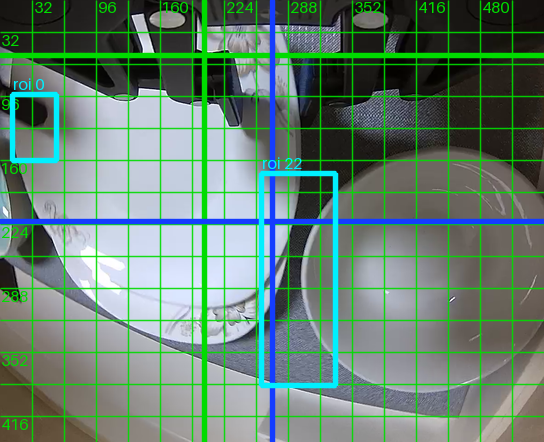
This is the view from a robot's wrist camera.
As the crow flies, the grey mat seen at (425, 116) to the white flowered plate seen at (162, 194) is 14.7 cm.
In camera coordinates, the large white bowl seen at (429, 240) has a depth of 16.5 cm.
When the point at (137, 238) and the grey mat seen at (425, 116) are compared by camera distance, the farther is the point at (137, 238).
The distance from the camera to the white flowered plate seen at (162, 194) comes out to 19.2 cm.
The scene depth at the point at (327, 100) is 10.3 cm.
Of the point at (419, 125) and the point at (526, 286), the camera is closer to the point at (526, 286).
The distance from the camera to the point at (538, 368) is 12.4 cm.
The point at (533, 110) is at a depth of 13.0 cm.
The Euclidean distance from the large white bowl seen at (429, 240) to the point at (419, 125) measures 5.8 cm.
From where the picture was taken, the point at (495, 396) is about 15.2 cm away.
